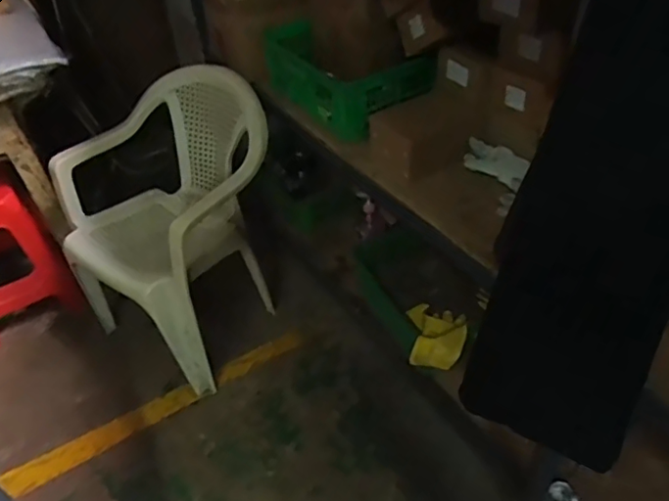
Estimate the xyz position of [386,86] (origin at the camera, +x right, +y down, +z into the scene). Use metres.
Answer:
(0.112, -0.355, 1.206)

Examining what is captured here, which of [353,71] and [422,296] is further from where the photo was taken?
[422,296]

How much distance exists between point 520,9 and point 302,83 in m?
0.530

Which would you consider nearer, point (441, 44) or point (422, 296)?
point (441, 44)

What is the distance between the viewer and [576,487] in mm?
1132

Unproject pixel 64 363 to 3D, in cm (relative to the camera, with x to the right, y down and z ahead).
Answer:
(-83.3, 34.9, 171.6)

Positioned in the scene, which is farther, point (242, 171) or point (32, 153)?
point (32, 153)

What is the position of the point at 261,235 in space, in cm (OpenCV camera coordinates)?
(-22.5, -4.7, 170.9)

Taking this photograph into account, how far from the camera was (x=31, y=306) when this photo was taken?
5.973 feet

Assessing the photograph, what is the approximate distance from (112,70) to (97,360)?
1207 mm

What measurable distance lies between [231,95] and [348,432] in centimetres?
93.8

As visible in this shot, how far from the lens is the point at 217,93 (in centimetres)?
146.5

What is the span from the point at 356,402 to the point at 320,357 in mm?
231

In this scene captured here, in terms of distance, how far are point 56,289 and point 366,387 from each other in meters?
1.033

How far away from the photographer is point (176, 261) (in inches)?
51.06

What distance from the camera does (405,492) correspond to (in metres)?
1.362

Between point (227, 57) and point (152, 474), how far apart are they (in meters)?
1.088

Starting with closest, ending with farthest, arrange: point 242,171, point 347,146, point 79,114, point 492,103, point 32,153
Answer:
point 492,103, point 347,146, point 242,171, point 32,153, point 79,114

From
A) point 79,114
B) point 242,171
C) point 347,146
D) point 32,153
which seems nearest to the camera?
point 347,146

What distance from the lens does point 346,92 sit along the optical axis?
1.188 metres

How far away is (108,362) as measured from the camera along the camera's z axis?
1.704 metres

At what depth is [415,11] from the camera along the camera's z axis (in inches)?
43.32

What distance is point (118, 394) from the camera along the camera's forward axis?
163.2 cm
